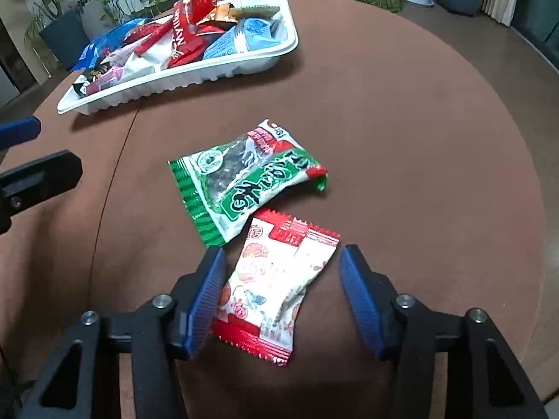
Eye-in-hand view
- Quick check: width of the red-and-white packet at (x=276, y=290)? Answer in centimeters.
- approximately 3.6cm
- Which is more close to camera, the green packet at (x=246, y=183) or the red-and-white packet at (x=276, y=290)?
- the red-and-white packet
